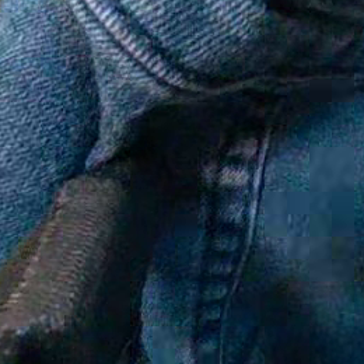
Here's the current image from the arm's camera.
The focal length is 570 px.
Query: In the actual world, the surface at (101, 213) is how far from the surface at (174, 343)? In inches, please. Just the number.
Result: 2.0
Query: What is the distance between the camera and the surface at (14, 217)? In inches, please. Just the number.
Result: 3.9
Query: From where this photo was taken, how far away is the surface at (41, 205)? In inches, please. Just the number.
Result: 3.9
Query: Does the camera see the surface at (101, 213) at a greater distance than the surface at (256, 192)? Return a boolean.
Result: false
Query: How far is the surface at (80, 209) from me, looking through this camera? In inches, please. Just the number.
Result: 3.0
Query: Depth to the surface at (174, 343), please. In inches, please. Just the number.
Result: 4.7
